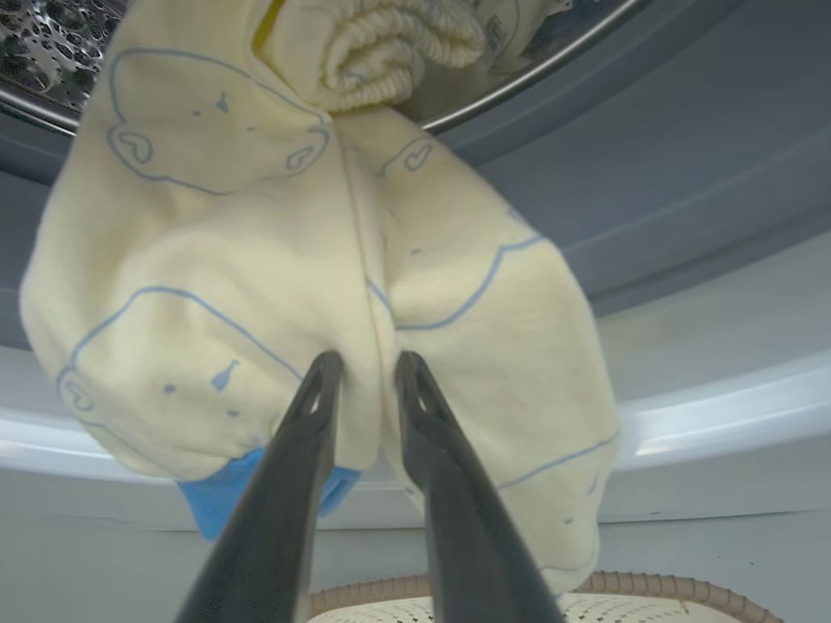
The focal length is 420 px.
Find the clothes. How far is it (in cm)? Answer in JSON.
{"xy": [233, 346], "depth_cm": 10.3}
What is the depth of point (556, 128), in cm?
11.1
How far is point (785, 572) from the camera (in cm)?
30.3
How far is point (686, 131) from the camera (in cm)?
8.5
